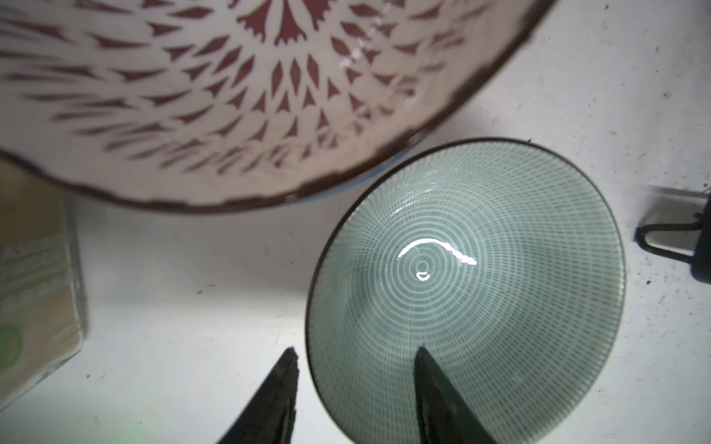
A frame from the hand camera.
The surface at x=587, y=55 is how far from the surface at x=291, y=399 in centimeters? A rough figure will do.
21cm

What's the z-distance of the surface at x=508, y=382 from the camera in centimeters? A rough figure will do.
11cm

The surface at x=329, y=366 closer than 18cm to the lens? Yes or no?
yes

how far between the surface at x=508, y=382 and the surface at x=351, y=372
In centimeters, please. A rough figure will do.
7cm

